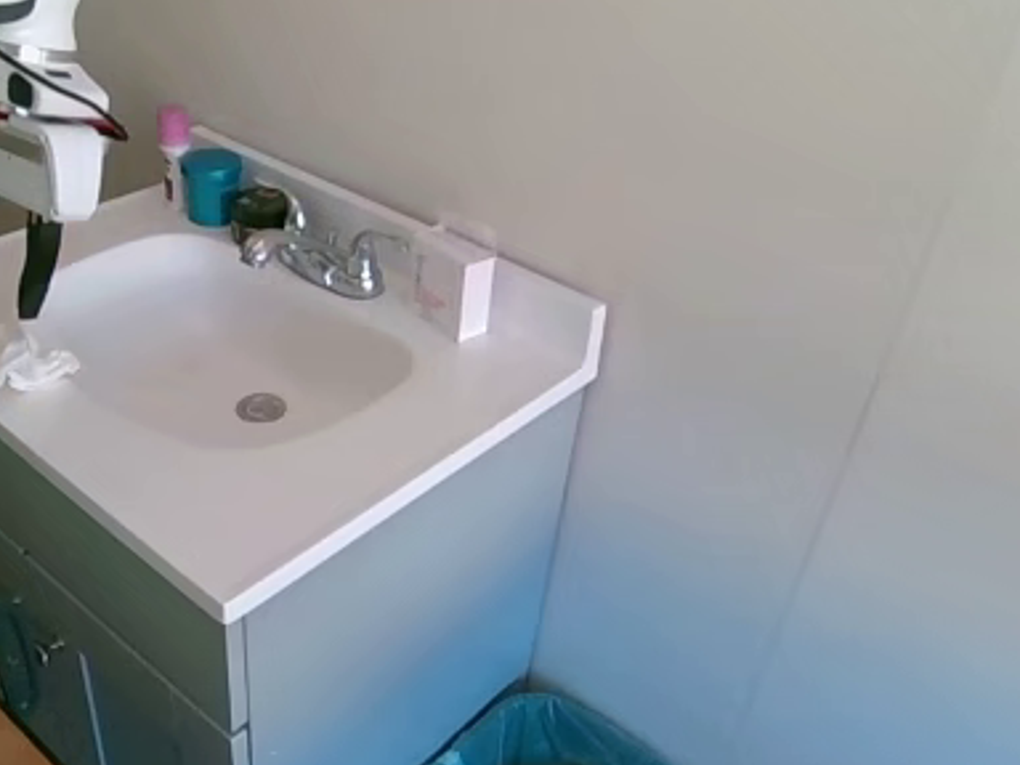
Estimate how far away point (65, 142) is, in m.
0.802
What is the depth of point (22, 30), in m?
0.804
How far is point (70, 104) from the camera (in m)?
0.801
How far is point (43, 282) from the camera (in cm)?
88.2
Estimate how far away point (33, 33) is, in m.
0.809
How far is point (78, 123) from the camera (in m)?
0.817
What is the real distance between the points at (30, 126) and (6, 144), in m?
0.055
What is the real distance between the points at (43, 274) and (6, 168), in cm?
9.1
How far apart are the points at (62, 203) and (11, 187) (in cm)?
6.8
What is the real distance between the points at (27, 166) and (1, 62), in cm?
8.0
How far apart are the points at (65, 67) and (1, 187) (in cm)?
11.2
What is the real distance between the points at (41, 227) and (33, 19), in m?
0.159
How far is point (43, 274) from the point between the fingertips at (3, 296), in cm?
6.3
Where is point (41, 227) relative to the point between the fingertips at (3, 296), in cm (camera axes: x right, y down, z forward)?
5.4, -4.9, -6.7
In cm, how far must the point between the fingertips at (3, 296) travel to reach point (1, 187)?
10.2
